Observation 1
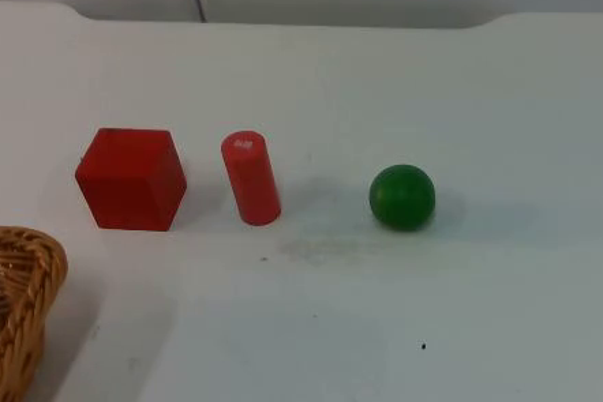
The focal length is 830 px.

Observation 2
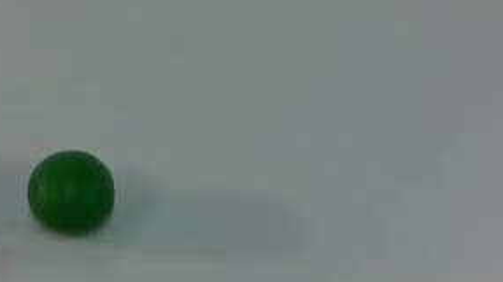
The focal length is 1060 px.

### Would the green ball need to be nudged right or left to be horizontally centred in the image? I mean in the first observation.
left

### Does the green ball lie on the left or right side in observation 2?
left

